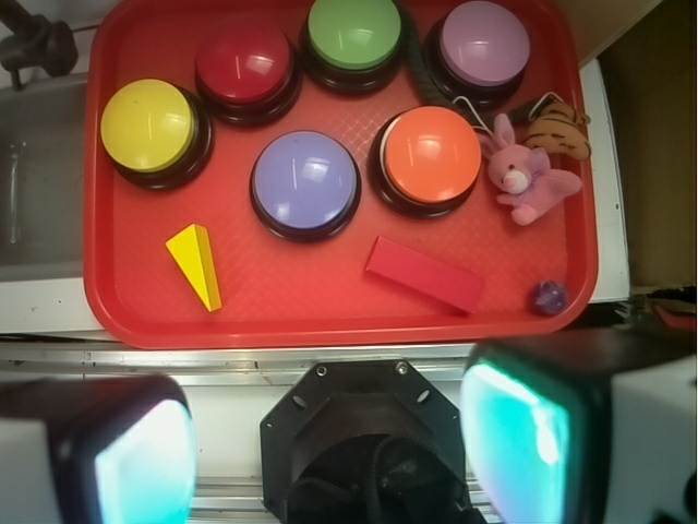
> In a left-right mirrored copy of the photo, which side of the yellow wedge is the red block at (x=425, y=274) on, right or left?
Left.
> Which side edge of the frame is the pink bunny toy at (x=526, y=176) closest to: left or right?
Right.
> Which of the image's two halves, right or left, should you print if you want the pink bunny toy at (x=526, y=176) in the print?
Right.
> To shift a zoomed-in viewing window from the yellow button at (x=147, y=124) over to the pink button at (x=485, y=42), would the window move left or right?
Right.
> Which side of the yellow wedge is the inner side, facing the striped toy at (x=556, y=130), in the image, right or left?
Right.
